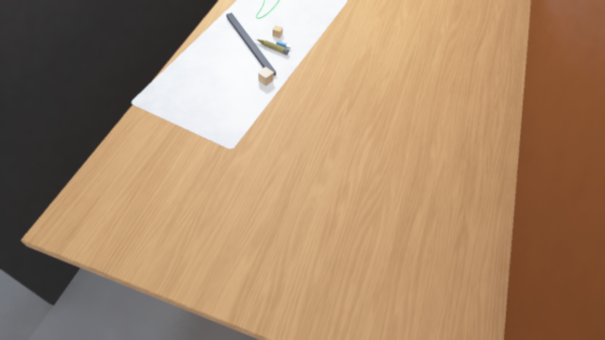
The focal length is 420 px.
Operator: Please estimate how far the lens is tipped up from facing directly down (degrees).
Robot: 35
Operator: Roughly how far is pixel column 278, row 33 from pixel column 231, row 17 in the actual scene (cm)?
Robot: 15.0
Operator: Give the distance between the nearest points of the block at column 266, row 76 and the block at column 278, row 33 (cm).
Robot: 15.1
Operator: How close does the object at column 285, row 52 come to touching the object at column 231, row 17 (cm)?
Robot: 0.9
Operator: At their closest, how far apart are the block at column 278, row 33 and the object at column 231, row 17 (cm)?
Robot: 6.2
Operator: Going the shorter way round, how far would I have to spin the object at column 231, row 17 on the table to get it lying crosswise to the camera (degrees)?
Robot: 60
